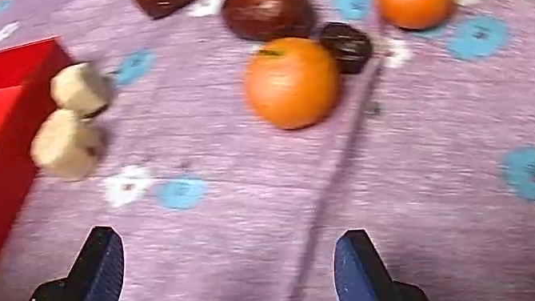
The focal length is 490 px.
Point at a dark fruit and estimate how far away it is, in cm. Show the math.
Pixel: (262, 12)
Endpoints: (222, 16), (311, 6)
Size in pixels = √((311 - 222)² + (16 - 6)²) = 90 px
Real size ≈ 4.3 cm
Depth = focal length · real size / size in pixels = 490 · 4.3 / 90 = 23.4 cm
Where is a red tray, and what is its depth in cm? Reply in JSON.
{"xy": [0, 95], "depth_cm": 33.0}
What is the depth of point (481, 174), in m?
0.15
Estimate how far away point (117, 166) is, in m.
0.23
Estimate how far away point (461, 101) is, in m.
0.17
